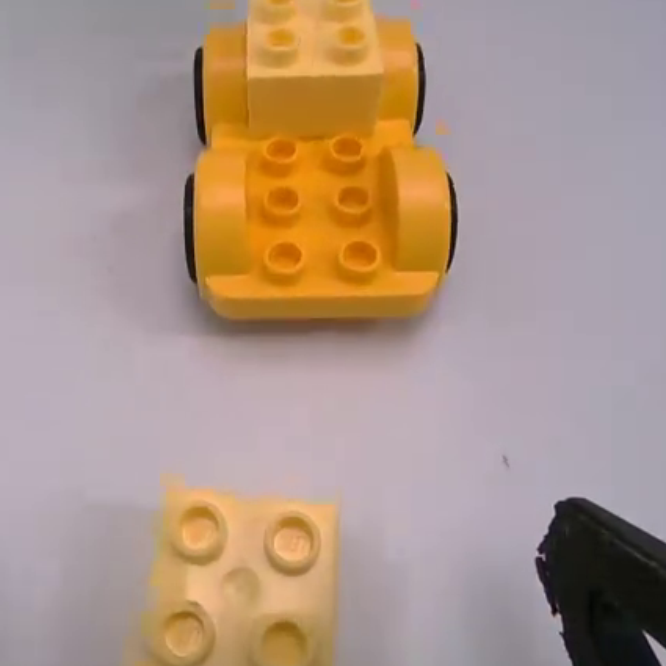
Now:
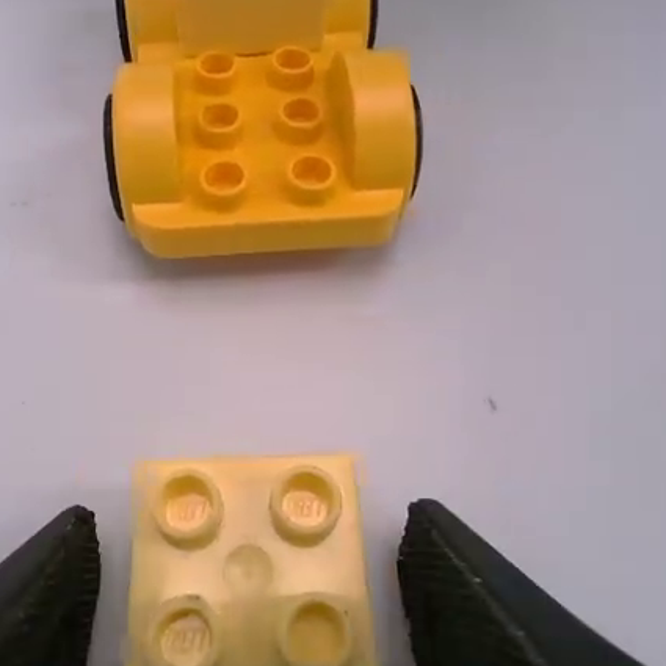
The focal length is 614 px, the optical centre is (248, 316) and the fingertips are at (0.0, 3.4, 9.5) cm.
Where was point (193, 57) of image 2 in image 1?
[260, 139]
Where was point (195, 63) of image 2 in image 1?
[261, 146]
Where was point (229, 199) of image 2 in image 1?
[288, 276]
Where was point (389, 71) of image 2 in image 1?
[429, 168]
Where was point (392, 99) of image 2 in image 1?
[431, 194]
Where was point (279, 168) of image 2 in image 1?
[332, 250]
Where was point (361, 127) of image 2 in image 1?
[403, 218]
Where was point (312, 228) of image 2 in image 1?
[358, 302]
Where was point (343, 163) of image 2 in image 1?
[387, 248]
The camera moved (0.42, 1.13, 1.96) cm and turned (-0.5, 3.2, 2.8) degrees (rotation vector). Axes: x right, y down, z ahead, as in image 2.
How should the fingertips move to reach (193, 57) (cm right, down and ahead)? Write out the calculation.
In image 1: (260, 139)
Lens distortion: small
With the camera's turn undone = (260, 139) rotated by (0.5, -3.2, -2.8) degrees = (217, 133)
Shift in y = 133 − 57 = 76 px
Pixels from centre = 133 − 316 = -183 px
Depth = (focal length × move down − pixels from centre × move ahead) / shift = (614 × 1.13 − (-183) × 1.96) / 76 = (693.82 − (-358.68)) / 76 = 1052.5 / 76 = 13.8 cm
Right of the camera = (x − centre x) × depth / focal length = (193 − 248) × 13.8 / 614 = -1.2 cm
Down from the camera = (y − centre y) × depth / focal length = (57 − 316) × 13.8 / 614 = -5.8 cm
From the fingertips = (right, down, depth) − fingertips = (-1.2, -5.8, 13.8) − (0.0, 3.4, 9.5) = (-1.2, -9.2, 4.3) cm
Between the fingers? no
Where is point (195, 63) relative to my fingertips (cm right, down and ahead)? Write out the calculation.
In image 1: (261, 146)
Lens distortion: small
With the camera's turn undone = (261, 146) rotated by (0.5, -3.2, -2.8) degrees = (218, 140)
Shift in y = 140 − 63 = 77 px
Pixels from centre = 140 − 316 = -176 px
Depth = (focal length × move down − pixels from centre × move ahead) / shift = (614 × 1.13 − (-176) × 1.96) / 77 = (693.82 − (-344.96)) / 77 = 1038.78 / 77 = 13.5 cm
Right of the camera = (x − centre x) × depth / focal length = (195 − 248) × 13.5 / 614 = -1.2 cm
Down from the camera = (y − centre y) × depth / focal length = (63 − 316) × 13.5 / 614 = -5.6 cm
From the fingertips = (right, down, depth) − fingertips = (-1.2, -5.6, 13.5) − (0.0, 3.4, 9.5) = (-1.2, -9.0, 4.0) cm
Between the fingers? no
